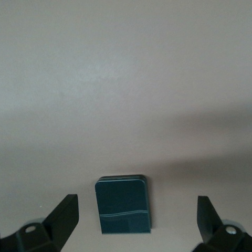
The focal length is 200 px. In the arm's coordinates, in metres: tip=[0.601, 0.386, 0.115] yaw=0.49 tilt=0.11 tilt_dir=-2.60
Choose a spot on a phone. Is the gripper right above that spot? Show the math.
Phone: at (124, 205)
Going straight down, the gripper lands at: (153, 159)
Error right in the picture ≈ -0.041 m
Error up in the picture ≈ -0.064 m
Picture right, in the arm's axes = (cos(yaw), sin(yaw)) = (cos(0.49), sin(0.49)) = (0.882, 0.471)
Picture up, in the arm's axes = (-sin(yaw), cos(yaw)) = (-0.471, 0.882)
Move = error right × picture right + error up × picture up = -0.041 × (0.882, 0.471) + (-0.064) × (-0.471, 0.882) = (-0.006, -0.076) m
Target = tip + move = (0.601, 0.386) + (-0.006, -0.076) = (0.595, 0.310) m
Distance to move = √((-0.006)² + (-0.076)²) = 0.076 m
Lined up (within 0.02 m)? 0.076 ≥ 0.02, so no
